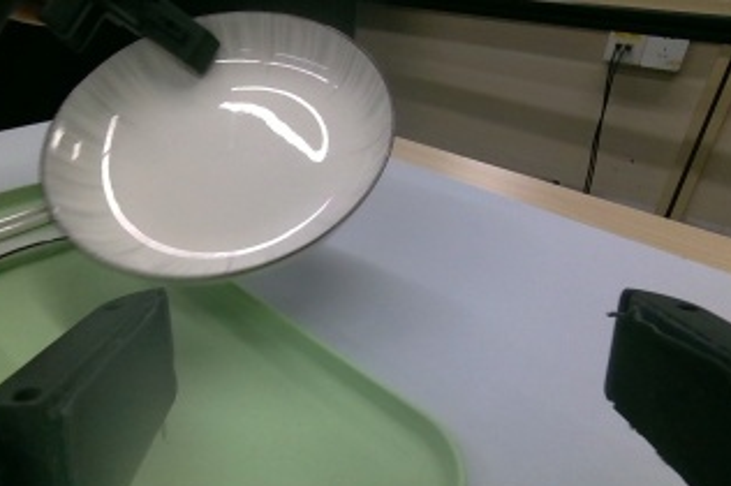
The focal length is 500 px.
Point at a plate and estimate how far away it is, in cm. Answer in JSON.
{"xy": [213, 140], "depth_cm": 27.7}
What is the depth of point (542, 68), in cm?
140.5
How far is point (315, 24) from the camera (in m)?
0.290
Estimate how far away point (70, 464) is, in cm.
6.1
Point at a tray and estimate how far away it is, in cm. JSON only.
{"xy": [320, 461], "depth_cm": 19.7}
